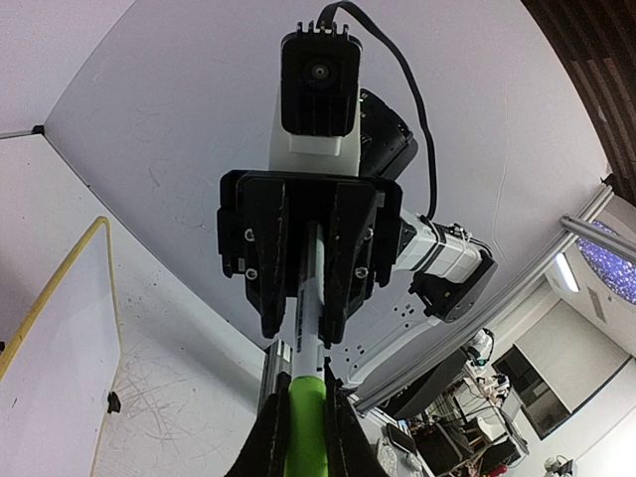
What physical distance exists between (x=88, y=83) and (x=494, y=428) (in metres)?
4.756

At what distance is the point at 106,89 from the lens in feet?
1.885

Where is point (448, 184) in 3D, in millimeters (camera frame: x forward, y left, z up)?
(647, -284, 98)

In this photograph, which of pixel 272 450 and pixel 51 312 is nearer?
pixel 272 450

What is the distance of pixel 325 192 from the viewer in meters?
0.170

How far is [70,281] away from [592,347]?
5.853 m

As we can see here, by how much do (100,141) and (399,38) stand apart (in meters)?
0.638

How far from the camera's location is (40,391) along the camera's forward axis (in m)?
0.160

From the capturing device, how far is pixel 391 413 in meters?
1.121

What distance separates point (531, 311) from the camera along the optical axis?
16.183 ft

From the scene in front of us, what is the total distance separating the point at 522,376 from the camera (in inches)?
173.01

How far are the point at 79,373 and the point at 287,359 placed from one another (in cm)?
54.0

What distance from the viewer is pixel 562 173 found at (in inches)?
25.31

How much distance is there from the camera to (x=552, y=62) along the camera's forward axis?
561mm

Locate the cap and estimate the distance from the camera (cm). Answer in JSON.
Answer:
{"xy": [305, 426], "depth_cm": 7.3}

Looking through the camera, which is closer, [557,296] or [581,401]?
[581,401]

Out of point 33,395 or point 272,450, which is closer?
point 272,450

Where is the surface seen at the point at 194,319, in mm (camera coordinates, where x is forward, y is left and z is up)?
(608, 220, -166)
